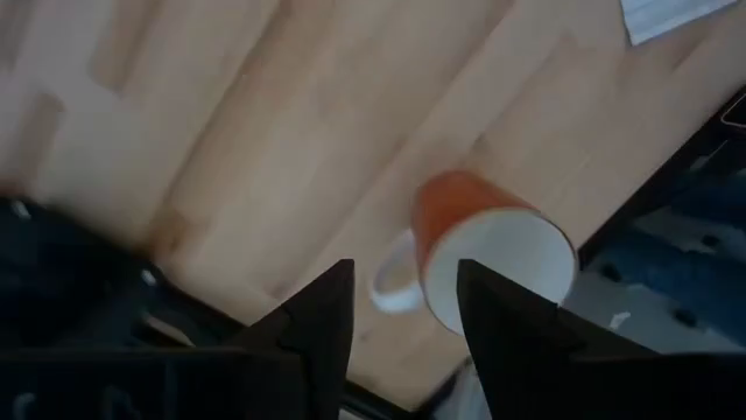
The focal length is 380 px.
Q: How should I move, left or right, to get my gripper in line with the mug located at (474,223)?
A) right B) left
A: A)
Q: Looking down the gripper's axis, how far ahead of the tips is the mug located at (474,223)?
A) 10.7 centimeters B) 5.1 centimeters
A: A)
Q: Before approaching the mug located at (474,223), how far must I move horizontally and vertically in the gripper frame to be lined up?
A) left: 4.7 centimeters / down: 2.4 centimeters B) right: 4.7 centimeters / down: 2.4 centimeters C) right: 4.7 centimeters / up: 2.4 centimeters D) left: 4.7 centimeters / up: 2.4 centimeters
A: B)
